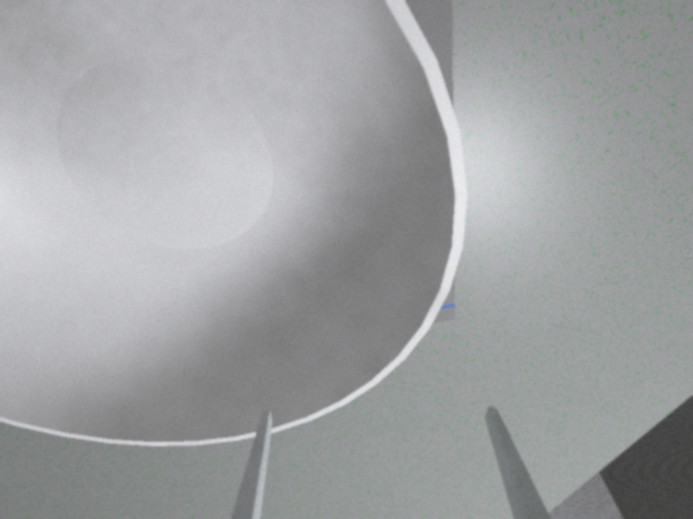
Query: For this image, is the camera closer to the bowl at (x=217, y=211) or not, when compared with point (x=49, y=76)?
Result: No.
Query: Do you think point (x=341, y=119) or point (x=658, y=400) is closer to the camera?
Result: Point (x=341, y=119).
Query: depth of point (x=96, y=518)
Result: 0.363 m.
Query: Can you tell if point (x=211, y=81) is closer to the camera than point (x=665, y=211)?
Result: Yes.
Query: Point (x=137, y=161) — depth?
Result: 0.159 m.
